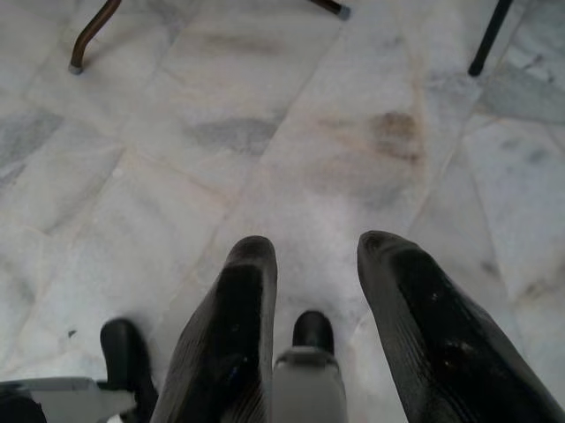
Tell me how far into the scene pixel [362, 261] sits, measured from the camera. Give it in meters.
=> 0.099 m
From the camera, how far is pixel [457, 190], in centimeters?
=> 66.7 cm
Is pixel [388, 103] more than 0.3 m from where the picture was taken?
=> yes
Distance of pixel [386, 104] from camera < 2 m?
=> yes
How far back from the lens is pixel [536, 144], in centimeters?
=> 67.2 cm
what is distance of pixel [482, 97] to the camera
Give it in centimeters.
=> 69.7 cm
